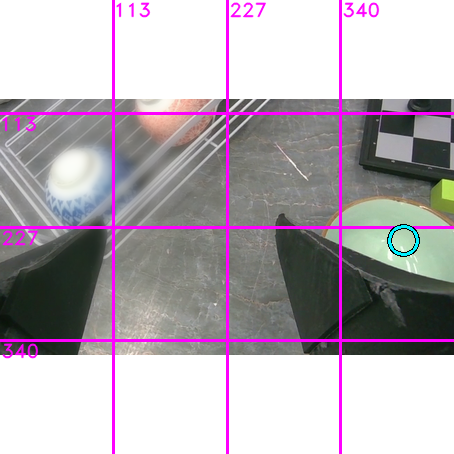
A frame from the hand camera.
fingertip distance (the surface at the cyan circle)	227 mm
